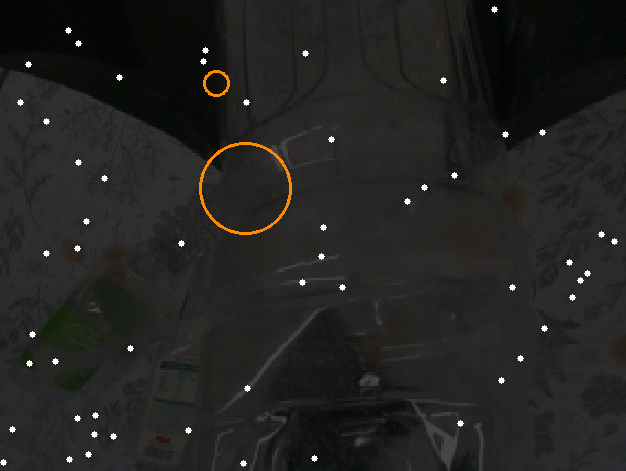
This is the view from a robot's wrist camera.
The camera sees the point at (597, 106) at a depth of 37.4 centimeters.
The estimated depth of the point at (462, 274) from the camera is 9.9 centimeters.
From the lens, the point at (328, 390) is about 10.6 centimeters away.
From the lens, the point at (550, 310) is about 44.8 centimeters away.
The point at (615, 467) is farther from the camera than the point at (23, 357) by 10.6 centimeters.
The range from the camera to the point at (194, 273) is 43.7 centimeters.
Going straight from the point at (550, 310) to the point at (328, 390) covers 40.7 centimeters.
